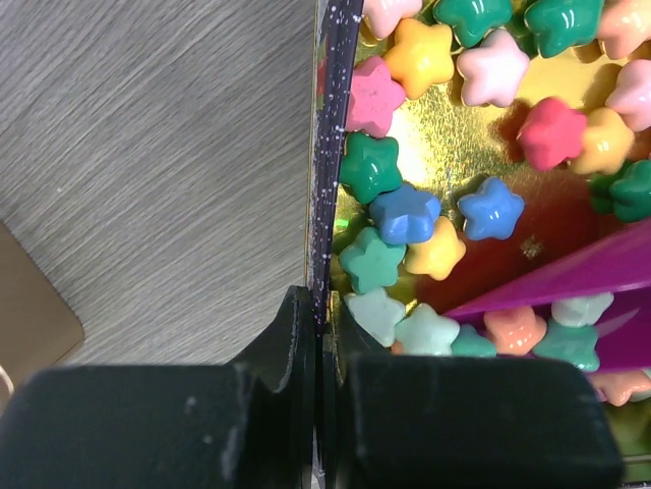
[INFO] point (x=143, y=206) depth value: 8.4 inches.
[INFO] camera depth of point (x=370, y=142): 5.6 inches.
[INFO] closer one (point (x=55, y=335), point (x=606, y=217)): Point (x=606, y=217).
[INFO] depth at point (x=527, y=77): 5.6 inches.
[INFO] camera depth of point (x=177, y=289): 9.1 inches.
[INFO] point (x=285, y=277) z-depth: 8.6 inches.
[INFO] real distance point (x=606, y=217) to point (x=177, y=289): 8.5 inches.
